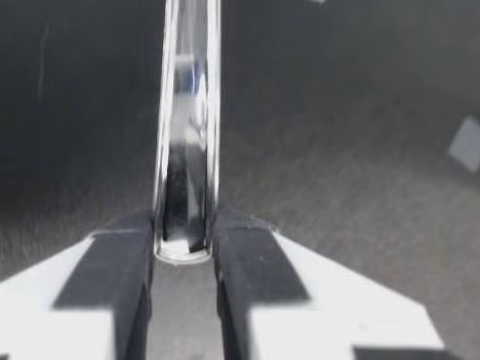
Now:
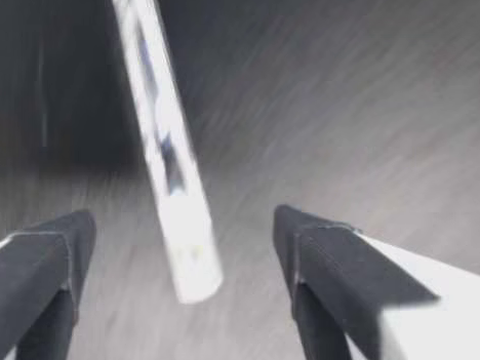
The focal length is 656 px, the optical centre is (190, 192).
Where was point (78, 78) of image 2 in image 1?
[75, 50]
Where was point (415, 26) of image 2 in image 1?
[323, 57]
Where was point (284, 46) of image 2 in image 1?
[230, 55]
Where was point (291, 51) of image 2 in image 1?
[235, 60]
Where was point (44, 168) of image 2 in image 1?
[35, 118]
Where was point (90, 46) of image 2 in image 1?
[88, 28]
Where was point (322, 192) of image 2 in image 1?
[249, 173]
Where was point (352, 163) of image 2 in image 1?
[273, 154]
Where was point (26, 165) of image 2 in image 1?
[21, 113]
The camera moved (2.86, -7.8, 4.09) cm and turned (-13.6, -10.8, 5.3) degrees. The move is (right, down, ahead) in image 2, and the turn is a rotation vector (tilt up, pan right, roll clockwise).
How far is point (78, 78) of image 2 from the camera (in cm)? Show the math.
Same point in image 1: (75, 50)
Lens distortion: small
Corrected for the turn = (75, 50) rotated by (13.6, 10.8, -5.3) degrees = (175, -115)
Disparity in y = -115 - 78 = -193 px
Pixels from centre = -115 - 192 = -307 px
Depth = (focal length · move down - pixels from centre · move ahead) / disparity = (656 · (-7.8) - (-307) · 4.09) / (-193) = (-5116.8 - (-1255.63)) / (-193) = -3861.17 / (-193) = 20.0 cm
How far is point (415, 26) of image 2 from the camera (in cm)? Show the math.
Same point in image 1: (323, 57)
Lens distortion: small
Corrected for the turn = (323, 57) rotated by (13.6, 10.8, -5.3) degrees = (454, -152)
Disparity in y = -152 - 26 = -178 px
Pixels from centre = -152 - 192 = -344 px
Depth = (focal length · move down - pixels from centre · move ahead) / disparity = (656 · (-7.8) - (-344) · 4.09) / (-178) = (-5116.8 - (-1406.96)) / (-178) = -3709.84 / (-178) = 20.8 cm
